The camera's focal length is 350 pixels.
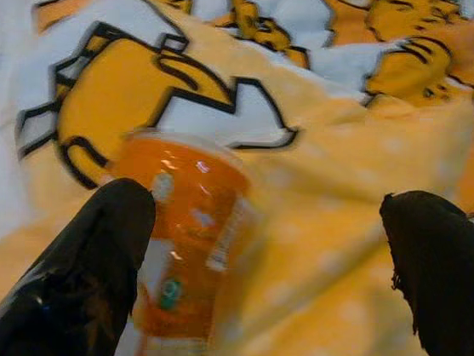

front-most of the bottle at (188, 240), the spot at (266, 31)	bottle at (188, 240)
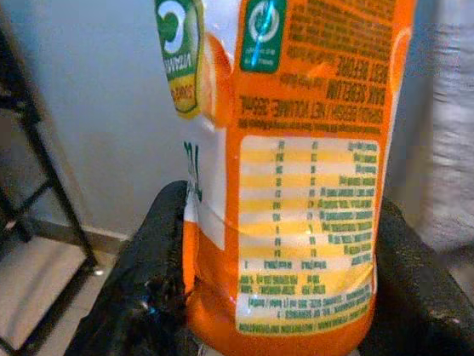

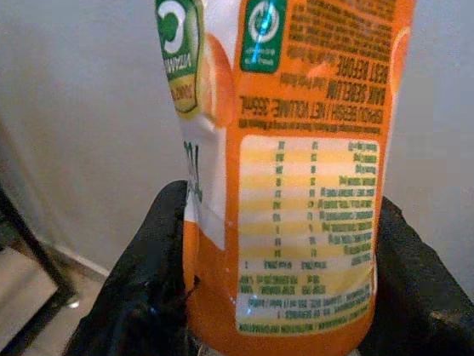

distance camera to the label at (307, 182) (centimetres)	5.8
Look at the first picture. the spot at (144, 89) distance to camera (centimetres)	20.7
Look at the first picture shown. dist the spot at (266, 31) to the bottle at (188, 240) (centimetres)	27.7
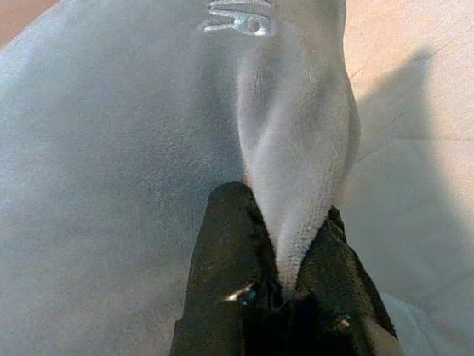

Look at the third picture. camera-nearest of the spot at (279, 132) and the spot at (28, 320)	spot at (279, 132)
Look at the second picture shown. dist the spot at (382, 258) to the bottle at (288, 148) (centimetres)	2.9
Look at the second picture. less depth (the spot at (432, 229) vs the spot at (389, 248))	spot at (389, 248)
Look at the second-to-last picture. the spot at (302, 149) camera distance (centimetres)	5.7
